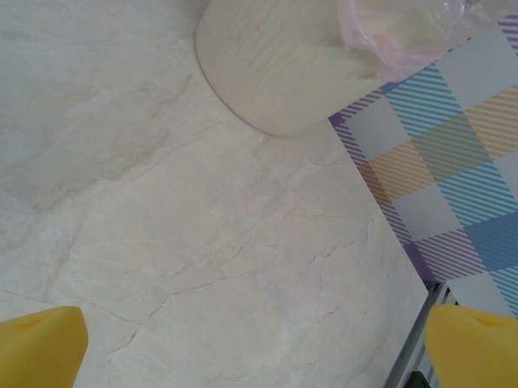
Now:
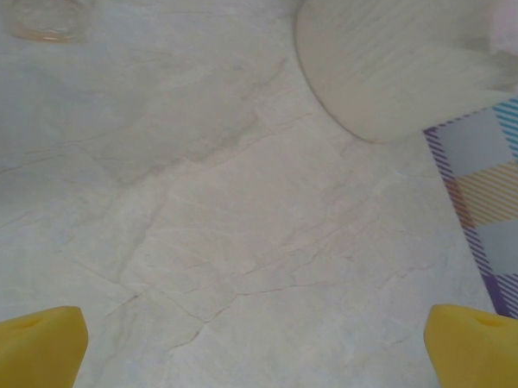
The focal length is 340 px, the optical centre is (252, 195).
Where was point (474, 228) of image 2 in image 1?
[391, 203]
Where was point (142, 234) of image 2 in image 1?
[66, 254]
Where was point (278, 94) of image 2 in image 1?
[187, 108]
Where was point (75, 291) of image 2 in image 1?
[2, 316]
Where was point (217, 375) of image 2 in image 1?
[158, 370]
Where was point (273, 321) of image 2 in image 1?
[207, 313]
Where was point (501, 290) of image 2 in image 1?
[421, 253]
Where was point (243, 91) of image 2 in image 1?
[151, 109]
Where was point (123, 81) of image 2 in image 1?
[27, 114]
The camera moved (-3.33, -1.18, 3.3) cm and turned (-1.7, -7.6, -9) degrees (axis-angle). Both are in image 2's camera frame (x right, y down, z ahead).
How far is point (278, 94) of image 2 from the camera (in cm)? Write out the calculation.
Match in image 1: (187, 108)
Lens distortion: small
Without the rotation = (187, 108) rotated by (1.7, 7.6, 9) degrees = (247, 93)
Shift in x = 247 - 278 = -31 px
Pixels from centre = 247 - 252 = -5 px
Depth = (focal length * move right - pixels from centre * move ahead) / shift = (340 * (-3.33) - (-5) * 3.3) / (-31) = (-1132.2 - (-16.5)) / (-31) = -1115.7 / (-31) = 36.0 cm
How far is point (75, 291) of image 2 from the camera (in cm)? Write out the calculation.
Match in image 1: (2, 316)
Lens distortion: small
Without the rotation = (2, 316) rotated by (1.7, 7.6, 9) degrees = (54, 262)
Shift in y = 262 - 291 = -29 px
Pixels from centre = 262 - 195 = 67 px
Depth = (focal length * move down - pixels from centre * move ahead) / shift = (340 * (-1.18) - 67 * 3.3) / (-29) = (-401.2 - 221.1) / (-29) = -622.3 / (-29) = 21.5 cm
